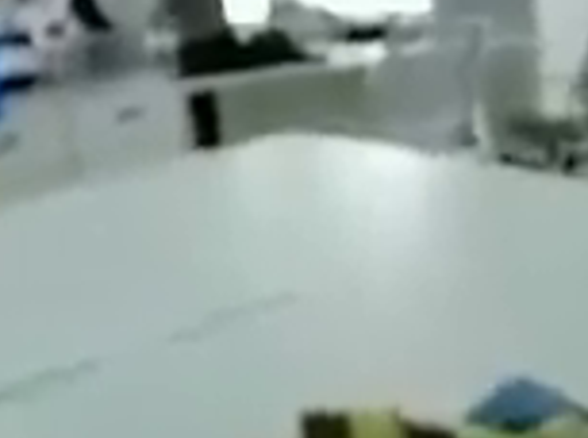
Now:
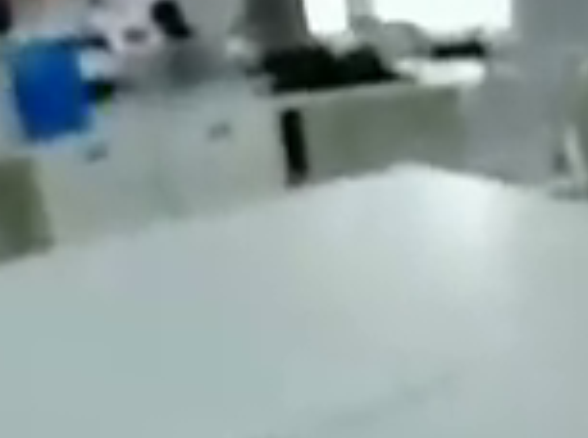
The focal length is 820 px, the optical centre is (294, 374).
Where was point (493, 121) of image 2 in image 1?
[400, 98]
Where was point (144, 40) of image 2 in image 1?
[62, 33]
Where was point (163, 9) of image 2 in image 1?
[81, 2]
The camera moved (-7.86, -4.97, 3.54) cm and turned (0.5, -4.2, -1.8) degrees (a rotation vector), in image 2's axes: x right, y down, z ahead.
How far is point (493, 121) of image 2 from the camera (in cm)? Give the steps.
In image 1: (400, 98)
Lens distortion: too large to triangulate
Depth by eye ~ 255.8 cm
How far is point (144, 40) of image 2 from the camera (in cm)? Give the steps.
In image 1: (62, 33)
Lens distortion: too large to triangulate
Depth by eye ~ 469.2 cm
